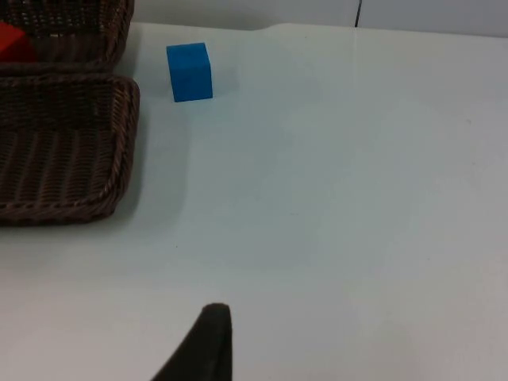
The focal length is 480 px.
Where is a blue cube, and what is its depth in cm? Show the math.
Pixel: (189, 73)
Edges: (186, 44), (193, 100)
Size in pixels = √((193 − 186)² + (100 − 44)²) = 56 px
Physical size ≈ 6.8 cm
Distance = focal length × physical size / size in pixels = 480 × 6.8 / 56 = 58.3 cm
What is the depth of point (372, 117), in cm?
59.5
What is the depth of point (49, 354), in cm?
39.7
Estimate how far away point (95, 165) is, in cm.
51.9
